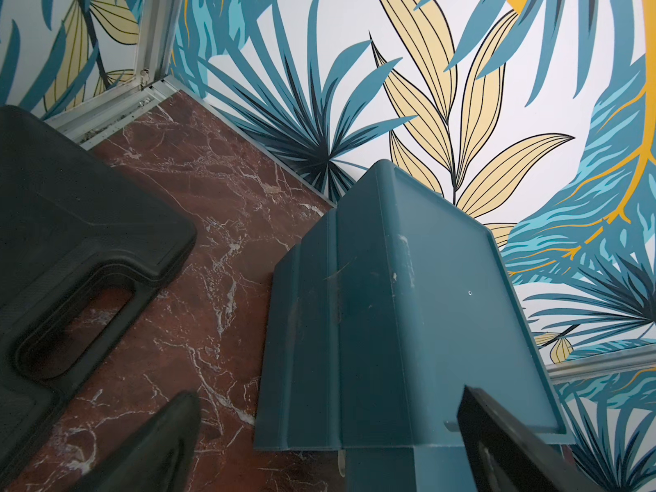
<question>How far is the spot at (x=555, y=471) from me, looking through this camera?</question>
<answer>About 0.060 metres</answer>
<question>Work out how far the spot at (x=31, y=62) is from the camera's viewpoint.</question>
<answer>About 0.297 metres</answer>
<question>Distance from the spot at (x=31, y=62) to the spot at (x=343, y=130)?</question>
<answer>About 0.391 metres</answer>
